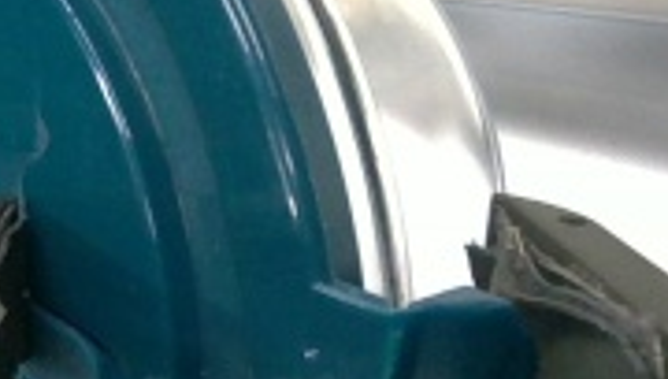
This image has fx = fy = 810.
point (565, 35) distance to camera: 0.260 meters
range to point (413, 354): 0.068 meters
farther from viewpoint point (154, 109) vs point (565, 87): Point (565, 87)
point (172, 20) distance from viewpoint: 0.079 meters
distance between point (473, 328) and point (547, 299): 0.017 meters
